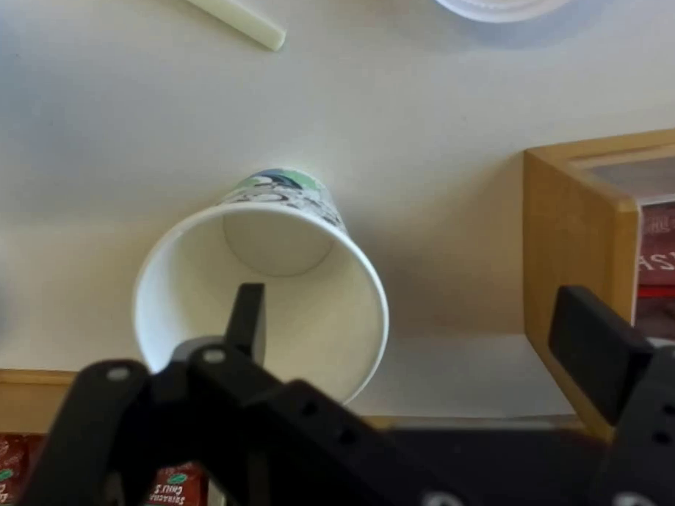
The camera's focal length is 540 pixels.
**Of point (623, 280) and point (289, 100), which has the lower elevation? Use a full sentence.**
The one that's lower is point (289, 100).

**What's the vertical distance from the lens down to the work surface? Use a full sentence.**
The lens's height over the work surface is 27.8 cm.

